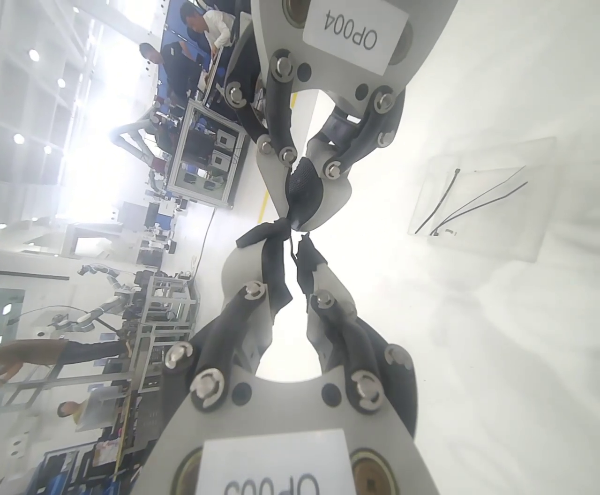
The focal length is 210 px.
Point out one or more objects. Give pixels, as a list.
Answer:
- thin black zip tie (292, 243)

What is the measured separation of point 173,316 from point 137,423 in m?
1.459

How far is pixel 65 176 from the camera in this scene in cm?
511.0

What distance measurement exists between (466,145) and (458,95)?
7.5 cm

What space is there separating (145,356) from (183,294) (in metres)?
1.067

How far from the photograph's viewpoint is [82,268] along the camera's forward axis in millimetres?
3680

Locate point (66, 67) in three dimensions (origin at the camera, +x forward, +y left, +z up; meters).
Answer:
(4.635, 4.914, 3.950)

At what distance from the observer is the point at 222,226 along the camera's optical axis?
3.560 metres

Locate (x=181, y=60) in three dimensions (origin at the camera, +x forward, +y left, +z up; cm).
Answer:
(252.9, 129.1, 223.8)

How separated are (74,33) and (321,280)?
782.2 centimetres

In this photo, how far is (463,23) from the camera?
28.1cm

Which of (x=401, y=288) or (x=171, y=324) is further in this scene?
(x=171, y=324)

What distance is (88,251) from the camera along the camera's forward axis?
4.630 m

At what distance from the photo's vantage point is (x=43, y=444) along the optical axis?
3.416m

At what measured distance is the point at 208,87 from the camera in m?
2.675

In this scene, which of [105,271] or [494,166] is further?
[105,271]

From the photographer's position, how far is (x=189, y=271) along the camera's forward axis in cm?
458.8

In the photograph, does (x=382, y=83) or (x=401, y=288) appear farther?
(x=401, y=288)
